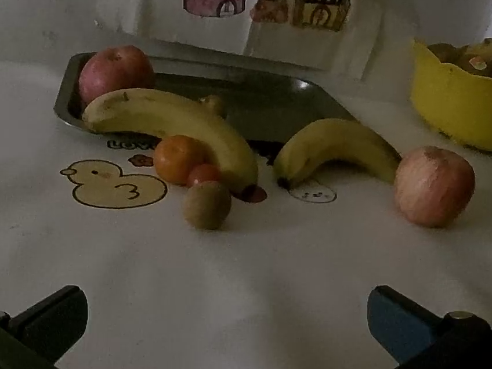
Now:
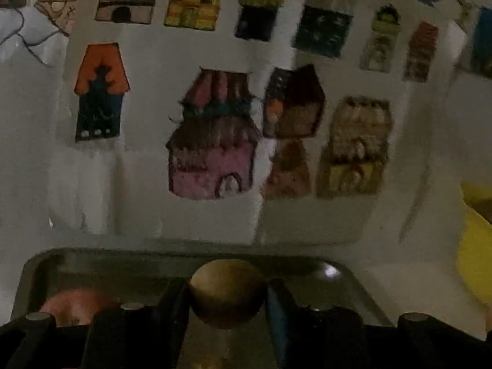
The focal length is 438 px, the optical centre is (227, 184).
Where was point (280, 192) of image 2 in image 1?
[265, 17]
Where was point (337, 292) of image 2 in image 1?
[308, 99]
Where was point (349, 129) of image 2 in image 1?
out of view
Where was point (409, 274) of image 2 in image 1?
[371, 103]
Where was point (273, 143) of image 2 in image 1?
out of view
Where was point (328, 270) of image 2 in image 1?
[302, 84]
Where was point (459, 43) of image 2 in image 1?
out of view
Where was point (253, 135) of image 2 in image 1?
out of view
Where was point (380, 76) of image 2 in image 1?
out of view
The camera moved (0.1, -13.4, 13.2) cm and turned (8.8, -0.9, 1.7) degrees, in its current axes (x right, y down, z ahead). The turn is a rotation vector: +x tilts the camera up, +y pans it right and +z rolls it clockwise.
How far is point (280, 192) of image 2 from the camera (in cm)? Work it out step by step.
In image 1: (265, 17)
Lens distortion: too large to triangulate
Estimated depth ~ 39.8 cm
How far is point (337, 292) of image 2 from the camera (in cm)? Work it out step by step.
In image 1: (308, 99)
Lens distortion: too large to triangulate
Estimated depth ~ 40.9 cm
